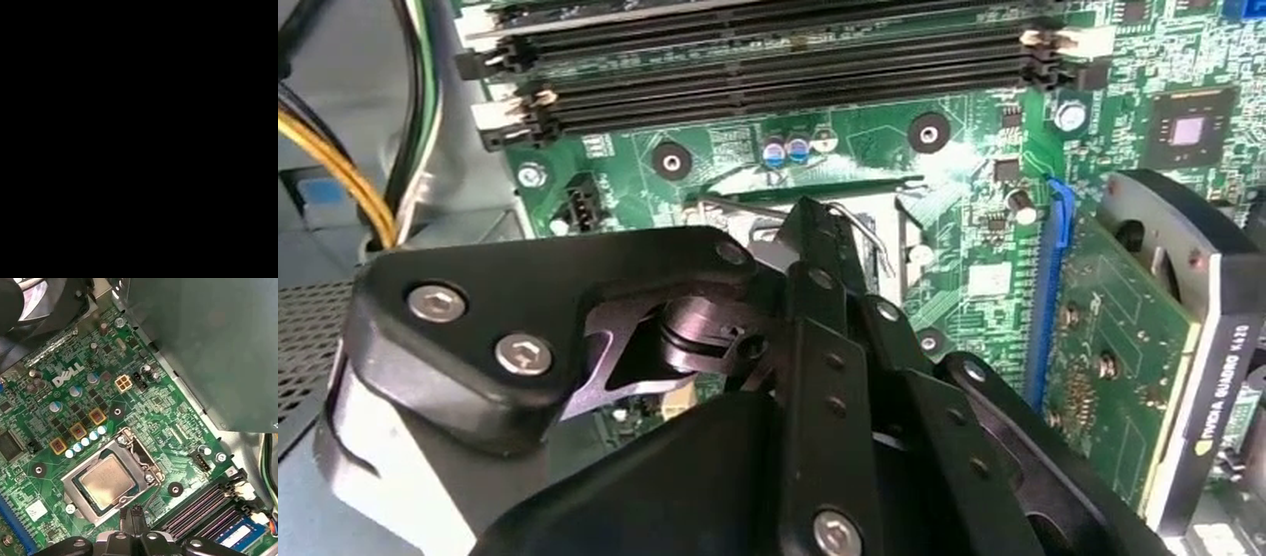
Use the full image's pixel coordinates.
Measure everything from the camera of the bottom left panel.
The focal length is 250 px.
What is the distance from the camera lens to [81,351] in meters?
0.19

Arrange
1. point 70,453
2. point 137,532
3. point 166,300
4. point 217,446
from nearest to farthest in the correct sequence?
point 137,532
point 166,300
point 70,453
point 217,446

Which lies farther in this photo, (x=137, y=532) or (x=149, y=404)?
(x=149, y=404)

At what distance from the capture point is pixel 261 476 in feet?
0.67

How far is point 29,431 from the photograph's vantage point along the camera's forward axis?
0.19 meters

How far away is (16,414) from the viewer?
18.6 centimetres

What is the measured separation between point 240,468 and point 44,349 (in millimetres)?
176

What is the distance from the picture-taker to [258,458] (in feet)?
0.70

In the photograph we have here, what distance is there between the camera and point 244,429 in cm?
17.3

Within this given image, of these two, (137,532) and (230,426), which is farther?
(230,426)

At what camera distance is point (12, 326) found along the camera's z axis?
0.354ft

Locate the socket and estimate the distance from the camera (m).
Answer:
(147, 462), 0.195 m

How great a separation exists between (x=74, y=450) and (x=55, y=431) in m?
0.02

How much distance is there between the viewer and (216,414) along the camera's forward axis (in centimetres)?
19.7

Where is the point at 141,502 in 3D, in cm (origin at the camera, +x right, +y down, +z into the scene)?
(0.2, 6.6, 19.3)

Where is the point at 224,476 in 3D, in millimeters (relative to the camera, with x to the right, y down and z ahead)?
(67, 47, 203)

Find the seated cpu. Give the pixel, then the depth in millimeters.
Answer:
[109, 482], 187 millimeters

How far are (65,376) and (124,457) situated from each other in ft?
0.26

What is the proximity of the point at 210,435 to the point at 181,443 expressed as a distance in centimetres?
2.4
